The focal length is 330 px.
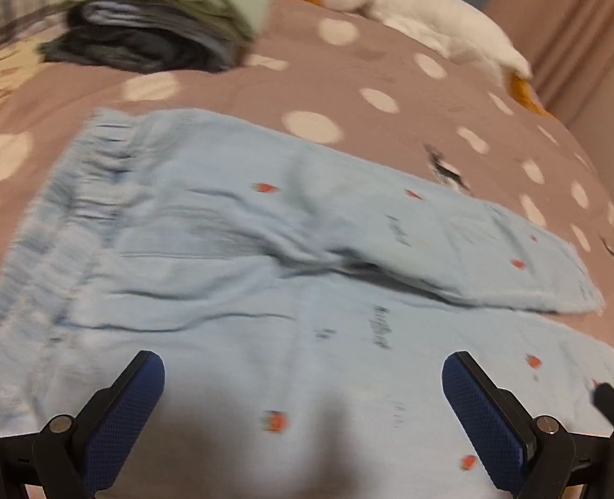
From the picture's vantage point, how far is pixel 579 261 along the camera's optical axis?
1.441 feet

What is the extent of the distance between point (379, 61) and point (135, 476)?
2.152 feet

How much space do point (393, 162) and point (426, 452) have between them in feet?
1.052

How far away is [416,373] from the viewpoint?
21.8 cm

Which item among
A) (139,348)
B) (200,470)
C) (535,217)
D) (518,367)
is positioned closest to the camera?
(200,470)

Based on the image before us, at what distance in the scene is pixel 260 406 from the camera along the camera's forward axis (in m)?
0.162

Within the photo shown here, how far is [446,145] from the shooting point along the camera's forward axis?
0.489 m

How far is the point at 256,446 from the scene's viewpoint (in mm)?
149

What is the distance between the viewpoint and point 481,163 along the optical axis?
0.503 metres

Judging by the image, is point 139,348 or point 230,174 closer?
point 139,348

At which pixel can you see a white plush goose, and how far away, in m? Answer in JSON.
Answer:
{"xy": [413, 12], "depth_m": 0.674}

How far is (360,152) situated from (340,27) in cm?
33.1

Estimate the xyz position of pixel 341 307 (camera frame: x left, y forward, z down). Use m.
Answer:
(-0.024, 0.229, 0.040)

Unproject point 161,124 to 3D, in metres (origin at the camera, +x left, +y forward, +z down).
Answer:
(0.119, 0.241, -0.103)

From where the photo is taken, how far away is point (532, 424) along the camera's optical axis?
62 millimetres

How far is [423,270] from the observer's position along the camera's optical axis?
24.5cm

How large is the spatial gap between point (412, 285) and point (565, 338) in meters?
0.250

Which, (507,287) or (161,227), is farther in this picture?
(507,287)
